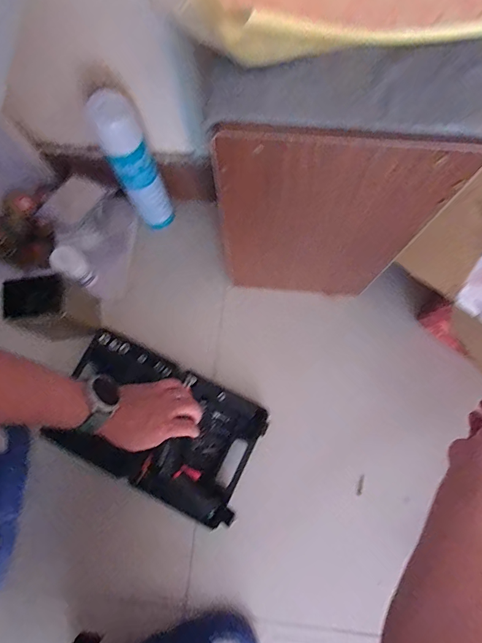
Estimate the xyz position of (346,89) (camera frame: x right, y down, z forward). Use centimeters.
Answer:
(8.9, -19.6, 32.5)

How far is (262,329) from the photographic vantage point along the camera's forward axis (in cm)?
73.8

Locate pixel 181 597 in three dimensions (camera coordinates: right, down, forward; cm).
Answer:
(-9.7, 44.8, 62.5)

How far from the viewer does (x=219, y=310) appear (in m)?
0.738

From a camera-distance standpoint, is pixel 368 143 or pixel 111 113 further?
pixel 111 113

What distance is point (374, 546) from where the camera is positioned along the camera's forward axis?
0.621m

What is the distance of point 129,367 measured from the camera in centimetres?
68.7

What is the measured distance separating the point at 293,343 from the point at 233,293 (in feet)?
0.491

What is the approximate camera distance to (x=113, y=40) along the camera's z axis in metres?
0.521

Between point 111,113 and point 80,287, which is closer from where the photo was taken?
point 111,113

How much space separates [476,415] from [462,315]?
22.0cm

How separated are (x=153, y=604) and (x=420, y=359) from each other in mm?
604

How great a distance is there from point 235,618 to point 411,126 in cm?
71.3

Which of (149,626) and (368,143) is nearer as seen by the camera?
(368,143)

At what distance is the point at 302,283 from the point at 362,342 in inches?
6.39

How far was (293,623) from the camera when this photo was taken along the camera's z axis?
60.9cm

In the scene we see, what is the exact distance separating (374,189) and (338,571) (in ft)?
1.921

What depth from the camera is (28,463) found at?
0.653m

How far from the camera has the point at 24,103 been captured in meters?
0.583

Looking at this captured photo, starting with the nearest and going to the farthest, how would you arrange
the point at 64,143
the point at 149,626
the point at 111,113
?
the point at 111,113 → the point at 149,626 → the point at 64,143

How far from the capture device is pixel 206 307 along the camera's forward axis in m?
0.740

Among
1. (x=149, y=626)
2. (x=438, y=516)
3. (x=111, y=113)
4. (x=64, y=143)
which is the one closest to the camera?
(x=438, y=516)

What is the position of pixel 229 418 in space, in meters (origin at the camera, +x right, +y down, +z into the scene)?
(-0.021, 0.169, 0.673)
